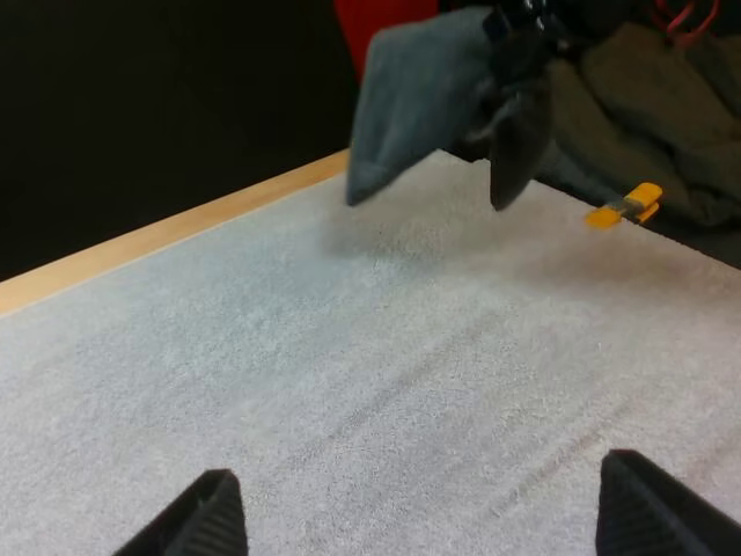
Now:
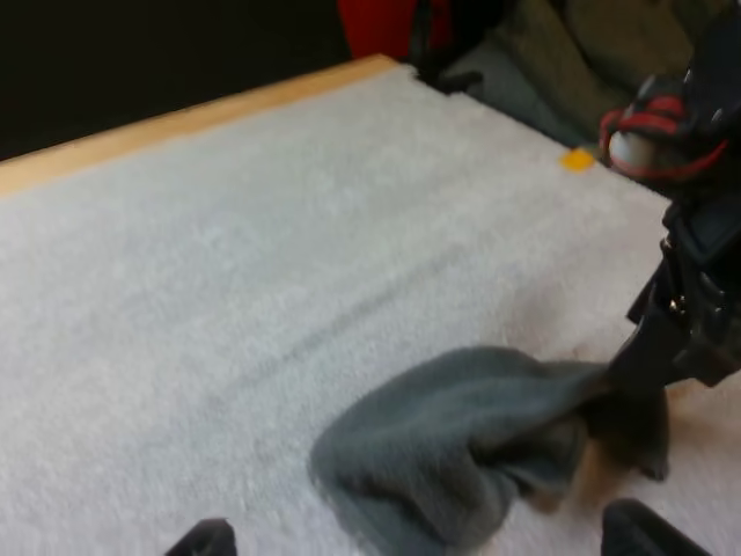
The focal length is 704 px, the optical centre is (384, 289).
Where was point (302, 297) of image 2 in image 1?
[344, 373]
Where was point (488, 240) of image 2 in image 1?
[520, 304]
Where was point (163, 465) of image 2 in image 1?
hidden
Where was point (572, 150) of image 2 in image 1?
[598, 208]
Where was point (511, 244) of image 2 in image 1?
[544, 307]
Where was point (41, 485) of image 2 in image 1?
out of view
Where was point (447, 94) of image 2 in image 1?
[470, 161]
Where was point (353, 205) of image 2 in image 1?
[387, 278]
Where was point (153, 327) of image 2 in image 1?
[203, 412]
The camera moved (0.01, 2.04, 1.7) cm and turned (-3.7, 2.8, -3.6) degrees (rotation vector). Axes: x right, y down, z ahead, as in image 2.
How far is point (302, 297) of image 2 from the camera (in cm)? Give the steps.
Same point in image 1: (344, 373)
Lens distortion: small
Without the rotation = (344, 373) rotated by (3.7, -2.8, 3.6) degrees = (306, 324)
Disparity in y = 324 - 297 = 27 px
Pixels from centre = 324 - 289 = 35 px
Depth = (focal length * move down - pixels from centre * move ahead) / disparity = (704 * 2.04 - 35 * 1.7) / 27 = (1436.16 - 59.5) / 27 = 1376.66 / 27 = 51.0 cm
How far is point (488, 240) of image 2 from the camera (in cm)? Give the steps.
Same point in image 1: (520, 304)
Lens distortion: small
Without the rotation = (520, 304) rotated by (3.7, -2.8, 3.6) degrees = (485, 266)
Disparity in y = 266 - 240 = 26 px
Pixels from centre = 266 - 289 = -23 px
Depth = (focal length * move down - pixels from centre * move ahead) / disparity = (704 * 2.04 - (-23) * 1.7) / 26 = (1436.16 - (-39.1)) / 26 = 1475.26 / 26 = 56.7 cm
